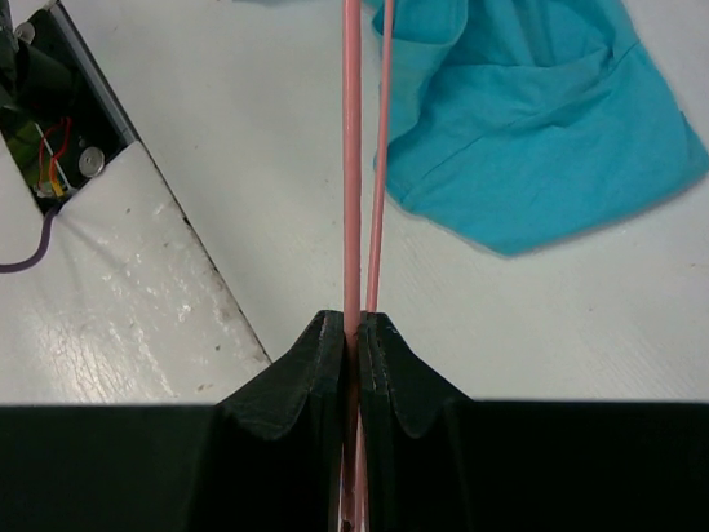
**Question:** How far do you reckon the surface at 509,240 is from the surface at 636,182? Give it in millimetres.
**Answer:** 90 millimeters.

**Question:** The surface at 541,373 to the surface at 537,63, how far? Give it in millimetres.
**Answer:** 221 millimeters.

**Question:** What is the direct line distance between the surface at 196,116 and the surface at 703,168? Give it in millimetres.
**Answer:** 398 millimeters.

